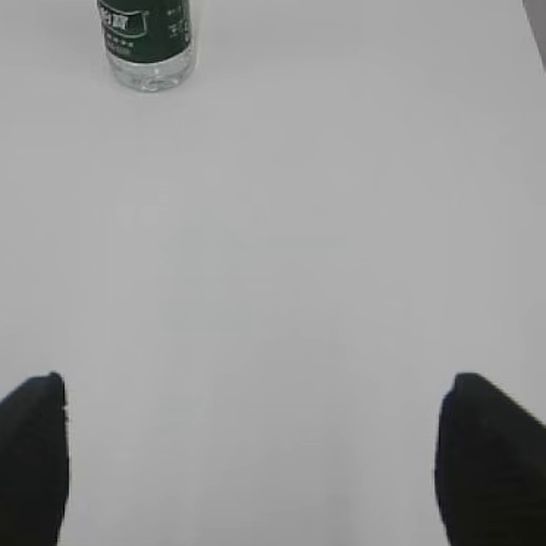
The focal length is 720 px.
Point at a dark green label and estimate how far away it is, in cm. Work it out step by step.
Position in the image: (146, 22)
Endpoints: (103, 23), (188, 12)
Span in the image = sqrt((188 - 103)^2 + (23 - 12)^2) = 86 px
Real span: about 5.4 cm
Depth = focal length * real span / span in the image = 720 * 5.4 / 86 = 45.2 cm
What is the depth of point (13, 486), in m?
0.095
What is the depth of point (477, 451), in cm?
10.1
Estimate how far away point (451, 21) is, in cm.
54.6
